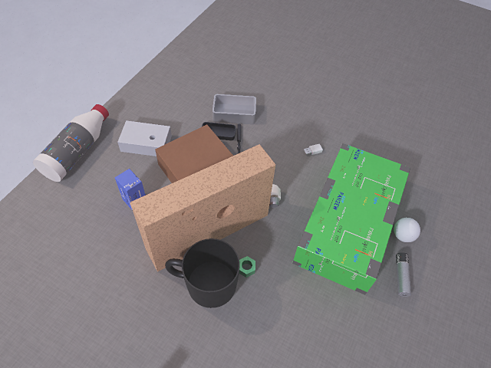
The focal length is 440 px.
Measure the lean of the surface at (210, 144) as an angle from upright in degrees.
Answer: 90
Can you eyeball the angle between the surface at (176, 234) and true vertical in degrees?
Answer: 0
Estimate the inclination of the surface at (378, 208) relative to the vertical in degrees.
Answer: 90
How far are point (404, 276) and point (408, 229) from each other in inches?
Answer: 3
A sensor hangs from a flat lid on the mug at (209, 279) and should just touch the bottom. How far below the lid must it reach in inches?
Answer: 3
